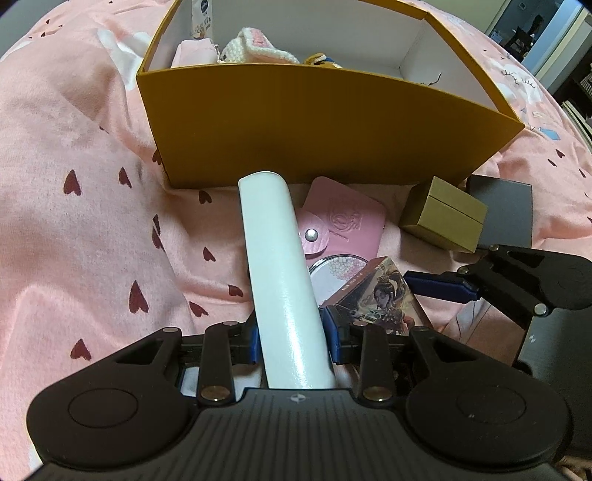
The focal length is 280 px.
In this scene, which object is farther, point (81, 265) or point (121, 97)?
point (121, 97)

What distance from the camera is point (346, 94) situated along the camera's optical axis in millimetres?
144

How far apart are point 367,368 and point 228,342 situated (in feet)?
0.15

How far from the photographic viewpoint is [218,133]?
0.526 ft

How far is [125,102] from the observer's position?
0.17 meters

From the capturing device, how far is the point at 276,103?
0.479ft

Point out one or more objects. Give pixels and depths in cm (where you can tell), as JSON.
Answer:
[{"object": "white glasses case", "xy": [285, 292]}, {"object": "knitted pouch", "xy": [259, 48], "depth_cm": 17.0}, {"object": "pink heart-print bedspread", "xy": [74, 222], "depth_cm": 9.7}, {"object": "orange box", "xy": [326, 122], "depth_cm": 16.7}]

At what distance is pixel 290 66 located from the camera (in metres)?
0.12

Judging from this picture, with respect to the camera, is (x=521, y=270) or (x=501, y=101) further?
(x=501, y=101)

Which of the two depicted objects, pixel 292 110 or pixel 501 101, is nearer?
pixel 292 110

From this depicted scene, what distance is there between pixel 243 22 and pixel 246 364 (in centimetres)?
35.1

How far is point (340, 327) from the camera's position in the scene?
0.11 m

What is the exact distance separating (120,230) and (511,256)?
0.728 feet

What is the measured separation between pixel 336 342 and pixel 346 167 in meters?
0.16

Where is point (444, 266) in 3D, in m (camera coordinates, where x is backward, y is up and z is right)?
(-0.236, -0.019, 0.139)

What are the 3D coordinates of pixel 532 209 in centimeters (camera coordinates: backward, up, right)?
(-19.7, 3.7, 23.3)

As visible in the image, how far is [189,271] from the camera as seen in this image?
18.0 centimetres

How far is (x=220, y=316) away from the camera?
18.1 cm
